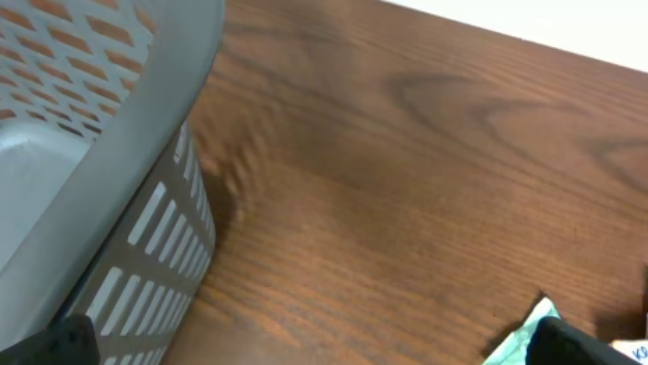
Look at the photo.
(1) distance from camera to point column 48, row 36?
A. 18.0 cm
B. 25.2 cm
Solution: B. 25.2 cm
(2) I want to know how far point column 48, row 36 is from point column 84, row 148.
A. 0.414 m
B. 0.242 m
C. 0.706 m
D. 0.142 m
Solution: D. 0.142 m
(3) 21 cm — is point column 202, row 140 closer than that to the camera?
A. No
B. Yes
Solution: A. No
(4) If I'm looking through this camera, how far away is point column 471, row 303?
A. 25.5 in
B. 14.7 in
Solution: B. 14.7 in
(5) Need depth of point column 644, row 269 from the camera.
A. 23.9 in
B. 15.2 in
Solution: B. 15.2 in
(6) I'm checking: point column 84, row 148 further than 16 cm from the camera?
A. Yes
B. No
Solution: A. Yes
